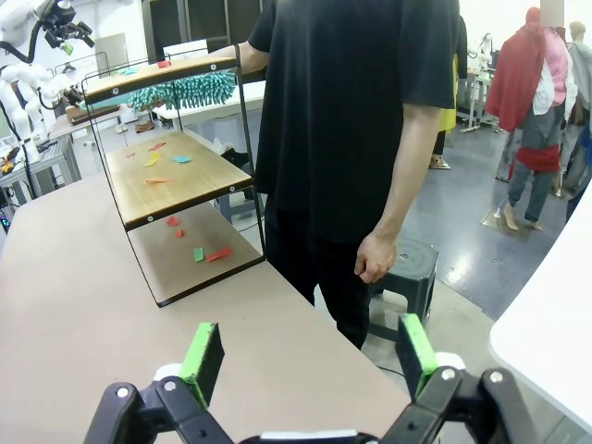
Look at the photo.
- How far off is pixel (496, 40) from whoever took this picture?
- approximately 364.8 centimeters
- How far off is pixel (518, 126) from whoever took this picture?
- approximately 171.3 centimeters
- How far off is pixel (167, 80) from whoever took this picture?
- approximately 36.2 centimeters
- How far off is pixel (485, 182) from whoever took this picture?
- approximately 267.3 centimeters
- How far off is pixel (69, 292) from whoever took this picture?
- approximately 53.3 centimeters
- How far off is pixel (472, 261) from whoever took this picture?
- approximately 181.2 centimeters
